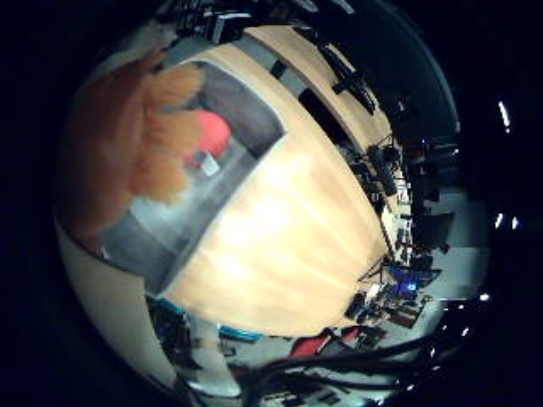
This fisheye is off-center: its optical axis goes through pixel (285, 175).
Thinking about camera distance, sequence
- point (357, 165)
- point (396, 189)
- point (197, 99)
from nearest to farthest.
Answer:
point (197, 99), point (396, 189), point (357, 165)

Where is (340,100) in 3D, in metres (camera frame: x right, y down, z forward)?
(0.235, -0.348, 0.431)

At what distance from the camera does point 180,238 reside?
8.05 inches

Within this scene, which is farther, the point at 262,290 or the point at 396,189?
the point at 396,189

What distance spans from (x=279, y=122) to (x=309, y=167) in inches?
9.56

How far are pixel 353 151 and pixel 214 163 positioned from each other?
1456mm

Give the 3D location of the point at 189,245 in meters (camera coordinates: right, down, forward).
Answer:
(-0.175, 0.111, 0.189)

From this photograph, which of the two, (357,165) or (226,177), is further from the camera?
(357,165)

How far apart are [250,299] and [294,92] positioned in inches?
70.87

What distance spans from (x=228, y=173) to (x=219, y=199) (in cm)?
6.8

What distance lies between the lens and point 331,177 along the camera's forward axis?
45.5 centimetres

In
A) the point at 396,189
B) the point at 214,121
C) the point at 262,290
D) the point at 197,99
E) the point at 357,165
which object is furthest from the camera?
the point at 357,165

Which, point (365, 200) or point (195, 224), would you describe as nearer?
point (195, 224)

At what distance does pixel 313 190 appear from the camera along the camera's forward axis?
0.410 metres

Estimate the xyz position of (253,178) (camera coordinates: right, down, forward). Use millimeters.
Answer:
(-76, -17, 327)

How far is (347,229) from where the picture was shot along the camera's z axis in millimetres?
481

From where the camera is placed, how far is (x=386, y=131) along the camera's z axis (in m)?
0.647

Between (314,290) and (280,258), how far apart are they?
23.4 centimetres

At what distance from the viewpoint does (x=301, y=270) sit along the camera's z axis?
372 mm

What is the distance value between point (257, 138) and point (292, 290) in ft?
1.554

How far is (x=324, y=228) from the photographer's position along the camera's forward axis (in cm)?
42.5

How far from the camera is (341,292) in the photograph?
46.5 centimetres

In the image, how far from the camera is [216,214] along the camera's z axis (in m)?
0.149
